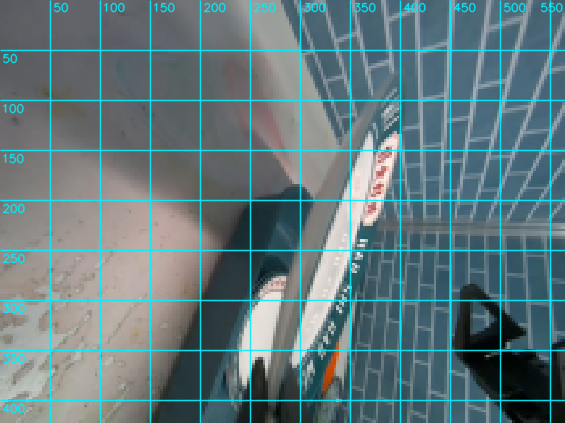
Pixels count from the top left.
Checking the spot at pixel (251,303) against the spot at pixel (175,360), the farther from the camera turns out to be the spot at pixel (251,303).
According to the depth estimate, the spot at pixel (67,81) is 0.163 m from the camera.
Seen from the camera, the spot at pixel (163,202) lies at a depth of 0.219 m.
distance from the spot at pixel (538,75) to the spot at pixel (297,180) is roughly 0.406 m
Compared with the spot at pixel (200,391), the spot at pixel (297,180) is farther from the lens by 0.256 m.
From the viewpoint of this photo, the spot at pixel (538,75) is 0.418 m away.
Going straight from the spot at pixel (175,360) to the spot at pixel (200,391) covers 0.061 m.
